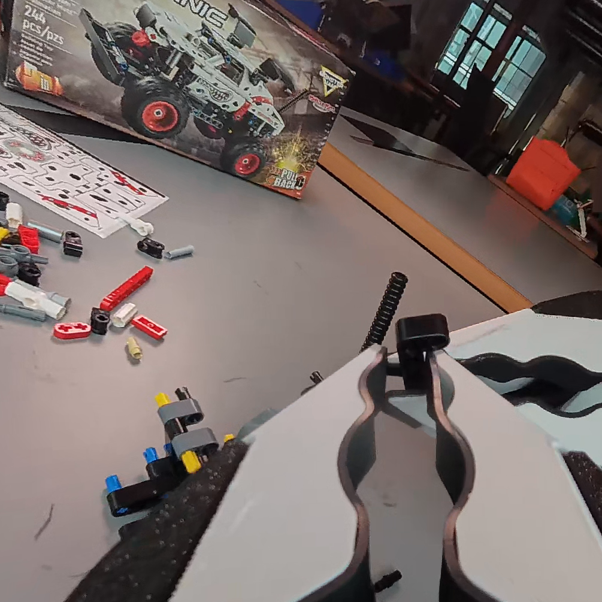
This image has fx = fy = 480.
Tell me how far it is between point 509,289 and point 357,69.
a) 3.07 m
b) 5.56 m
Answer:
a
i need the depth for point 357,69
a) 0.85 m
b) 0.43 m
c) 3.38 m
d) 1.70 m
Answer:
c
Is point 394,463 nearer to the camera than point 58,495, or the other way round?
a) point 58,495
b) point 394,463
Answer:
a
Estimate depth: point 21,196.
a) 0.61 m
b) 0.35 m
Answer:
b
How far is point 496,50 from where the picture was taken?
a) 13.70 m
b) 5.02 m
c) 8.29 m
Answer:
b
